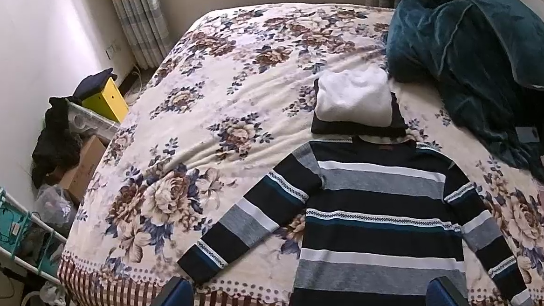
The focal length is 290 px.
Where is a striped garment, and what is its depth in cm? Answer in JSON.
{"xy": [390, 212], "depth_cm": 73.6}
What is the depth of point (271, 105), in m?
0.99
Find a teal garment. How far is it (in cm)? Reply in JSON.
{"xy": [499, 68], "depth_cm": 87.7}
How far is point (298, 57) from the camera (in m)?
1.16
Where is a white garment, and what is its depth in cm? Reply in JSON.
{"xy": [348, 96], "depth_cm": 85.6}
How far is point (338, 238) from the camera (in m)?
0.70
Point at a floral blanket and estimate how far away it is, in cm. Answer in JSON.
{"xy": [230, 102], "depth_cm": 100.8}
